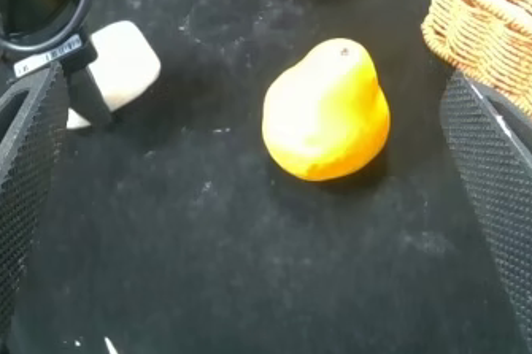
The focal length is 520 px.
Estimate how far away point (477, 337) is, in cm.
24.9
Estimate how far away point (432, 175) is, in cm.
29.8
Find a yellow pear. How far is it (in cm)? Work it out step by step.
Pixel: (326, 105)
Edge pixels: (265, 143), (378, 87)
Span in pixels = √((378 − 265)² + (143 − 87)²) = 126 px
Actual span ≈ 7.0 cm
Depth = focal length × actual span / span in pixels = 520 × 7.0 / 126 = 28.9 cm
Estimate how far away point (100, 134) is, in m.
0.37
